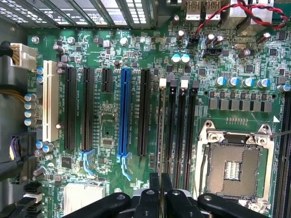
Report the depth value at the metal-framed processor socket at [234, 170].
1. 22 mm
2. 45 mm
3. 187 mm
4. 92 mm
3. 187 mm

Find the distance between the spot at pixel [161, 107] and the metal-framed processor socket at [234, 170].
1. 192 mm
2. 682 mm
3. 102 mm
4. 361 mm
3. 102 mm

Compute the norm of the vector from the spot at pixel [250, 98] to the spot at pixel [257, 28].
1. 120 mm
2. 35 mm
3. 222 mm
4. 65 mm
4. 65 mm

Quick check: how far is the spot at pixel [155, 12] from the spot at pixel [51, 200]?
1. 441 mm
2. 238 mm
2. 238 mm

